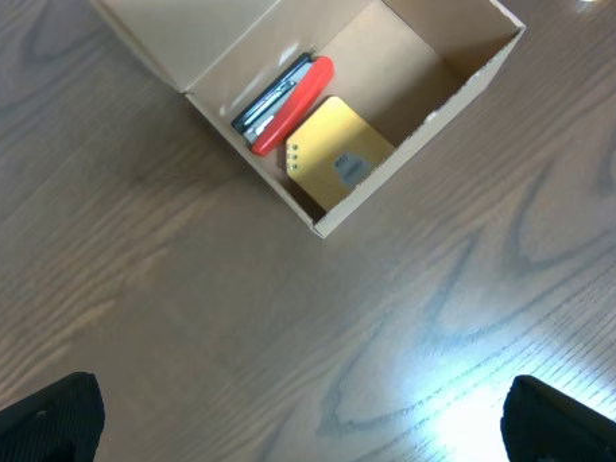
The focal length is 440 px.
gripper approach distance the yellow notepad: 30.5 centimetres.
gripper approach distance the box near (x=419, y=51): 35.4 centimetres.
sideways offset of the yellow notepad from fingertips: Right: 3.5 centimetres.
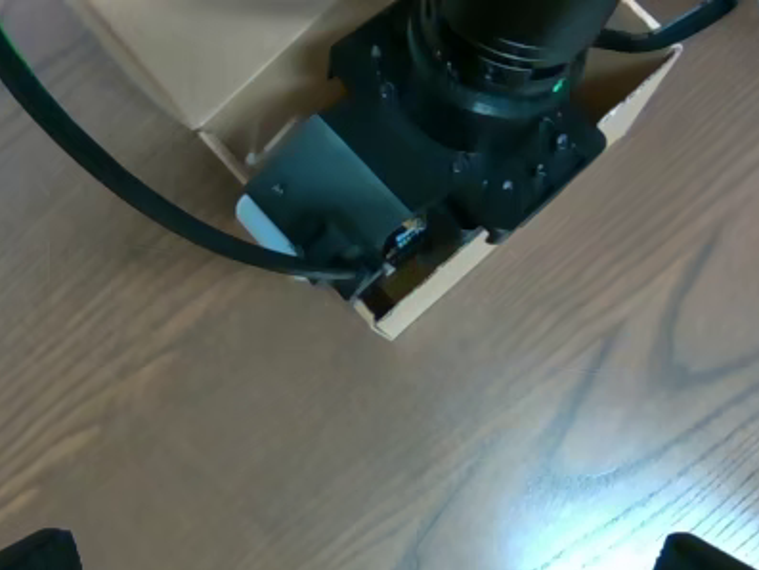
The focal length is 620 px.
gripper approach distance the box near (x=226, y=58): 27.7 centimetres.
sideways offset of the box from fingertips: Left: 6.8 centimetres.
